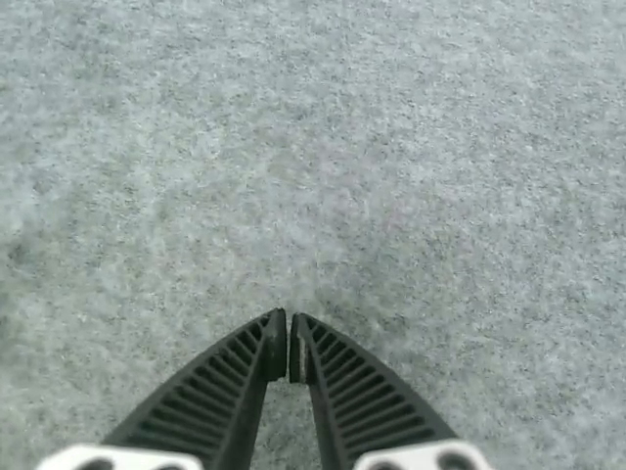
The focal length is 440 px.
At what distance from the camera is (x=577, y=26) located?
12.46 inches

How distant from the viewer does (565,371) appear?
0.645 feet

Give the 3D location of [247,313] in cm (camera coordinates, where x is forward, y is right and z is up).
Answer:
(17.5, -3.0, -3.1)

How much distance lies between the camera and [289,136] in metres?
0.217

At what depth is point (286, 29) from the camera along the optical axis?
0.248 m

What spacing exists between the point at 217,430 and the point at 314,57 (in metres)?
0.211

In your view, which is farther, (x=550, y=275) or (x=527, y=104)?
(x=527, y=104)

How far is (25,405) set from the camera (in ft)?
0.479

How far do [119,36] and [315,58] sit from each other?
10.0cm

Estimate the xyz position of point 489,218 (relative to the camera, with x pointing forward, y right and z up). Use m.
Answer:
(0.223, 0.084, 0.008)

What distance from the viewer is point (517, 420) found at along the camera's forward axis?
182 mm

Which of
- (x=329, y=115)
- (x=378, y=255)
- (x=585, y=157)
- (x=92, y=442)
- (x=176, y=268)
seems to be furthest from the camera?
(x=585, y=157)

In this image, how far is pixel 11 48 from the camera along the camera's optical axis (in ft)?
0.663

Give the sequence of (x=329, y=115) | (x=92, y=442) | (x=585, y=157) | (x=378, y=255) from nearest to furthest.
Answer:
(x=92, y=442), (x=378, y=255), (x=329, y=115), (x=585, y=157)

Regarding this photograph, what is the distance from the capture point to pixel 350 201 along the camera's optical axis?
0.209m

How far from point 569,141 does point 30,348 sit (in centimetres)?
28.6

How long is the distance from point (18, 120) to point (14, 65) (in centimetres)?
3.2

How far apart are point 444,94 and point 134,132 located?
168 millimetres

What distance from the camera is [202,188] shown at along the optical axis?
194 mm

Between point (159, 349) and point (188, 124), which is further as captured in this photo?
point (188, 124)

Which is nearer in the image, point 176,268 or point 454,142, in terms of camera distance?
point 176,268

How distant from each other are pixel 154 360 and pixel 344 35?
0.202 m

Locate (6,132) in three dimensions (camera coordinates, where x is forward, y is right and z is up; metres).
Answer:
(0.185, -0.133, 0.043)
